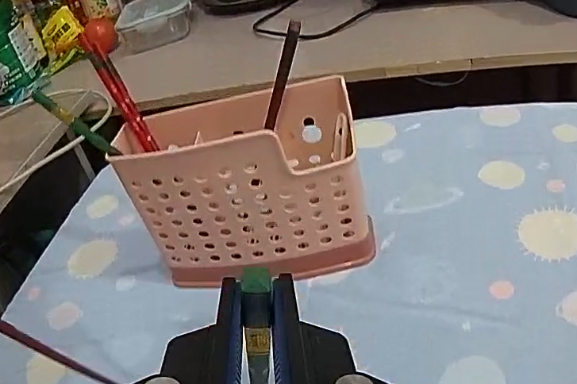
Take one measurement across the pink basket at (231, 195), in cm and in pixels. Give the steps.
Real size ≈ 17.7 cm
Edges: (141, 215), (358, 167)
Size in the image = sqrt((358 - 141)^2 + (215 - 167)^2) = 222 px
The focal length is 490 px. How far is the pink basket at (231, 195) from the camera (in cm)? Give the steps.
Distance from the camera = focal length * real size / size in the image = 490 * 17.7 / 222 = 39.1 cm
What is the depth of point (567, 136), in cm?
45.5
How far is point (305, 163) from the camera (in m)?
0.414
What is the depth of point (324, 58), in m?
0.673
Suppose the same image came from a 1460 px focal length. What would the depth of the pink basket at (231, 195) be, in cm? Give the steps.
Distance from the camera = focal length * real size / size in the image = 1460 * 17.7 / 222 = 116.4 cm
